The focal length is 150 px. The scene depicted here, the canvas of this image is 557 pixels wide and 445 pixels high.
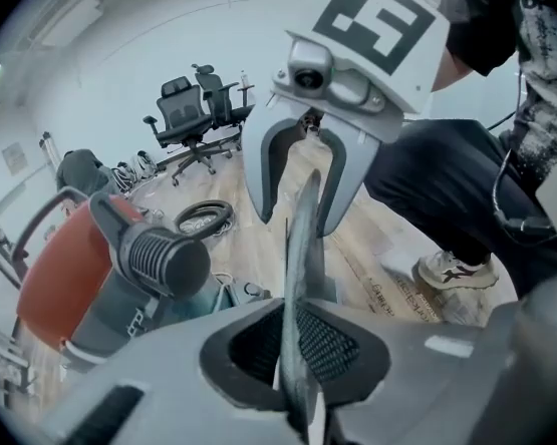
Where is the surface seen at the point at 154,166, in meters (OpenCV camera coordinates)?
(-1.996, -0.897, 1.984)

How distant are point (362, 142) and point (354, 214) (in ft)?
1.990

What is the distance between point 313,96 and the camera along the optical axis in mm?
89

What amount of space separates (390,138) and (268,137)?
0.093 meters

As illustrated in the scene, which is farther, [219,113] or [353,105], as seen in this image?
[219,113]

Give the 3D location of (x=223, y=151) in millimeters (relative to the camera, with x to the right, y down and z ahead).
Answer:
(-595, -761, 1504)

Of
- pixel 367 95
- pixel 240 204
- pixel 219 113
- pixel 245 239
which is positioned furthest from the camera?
pixel 219 113

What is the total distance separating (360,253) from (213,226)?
1.969 ft

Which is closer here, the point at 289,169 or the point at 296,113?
the point at 296,113

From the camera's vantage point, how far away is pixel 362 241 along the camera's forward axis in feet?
1.715

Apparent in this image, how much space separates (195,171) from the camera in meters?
1.461

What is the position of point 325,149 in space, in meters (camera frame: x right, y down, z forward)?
(0.436, -0.686, 1.304)

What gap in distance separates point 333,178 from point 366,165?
27 mm

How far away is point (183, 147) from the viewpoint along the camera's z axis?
210.8cm

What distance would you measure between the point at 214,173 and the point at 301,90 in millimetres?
1386

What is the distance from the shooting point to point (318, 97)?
0.088 metres

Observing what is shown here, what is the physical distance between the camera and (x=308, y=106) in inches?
3.73

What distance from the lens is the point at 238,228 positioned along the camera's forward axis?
69.0cm

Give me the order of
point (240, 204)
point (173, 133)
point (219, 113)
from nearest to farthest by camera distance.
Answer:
1. point (240, 204)
2. point (173, 133)
3. point (219, 113)

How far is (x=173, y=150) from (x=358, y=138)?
288.9 cm

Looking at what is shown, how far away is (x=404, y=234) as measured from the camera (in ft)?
1.647

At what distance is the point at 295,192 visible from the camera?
0.826 m

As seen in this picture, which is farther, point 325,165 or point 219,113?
point 219,113
